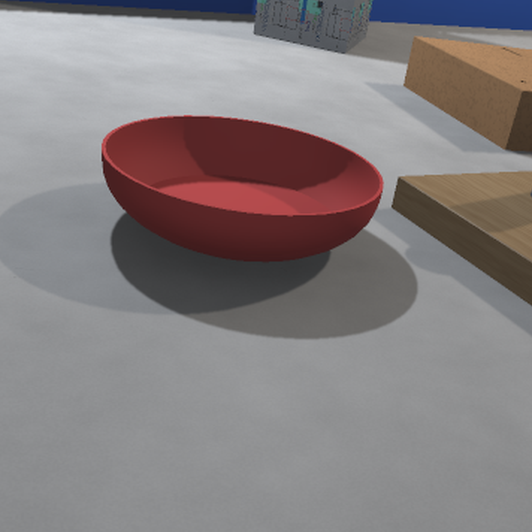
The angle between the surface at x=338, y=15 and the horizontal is 90°.
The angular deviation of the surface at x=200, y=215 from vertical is 4°.
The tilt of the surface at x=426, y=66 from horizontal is 90°.
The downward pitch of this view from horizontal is 26°.
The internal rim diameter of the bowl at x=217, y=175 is 11 cm.
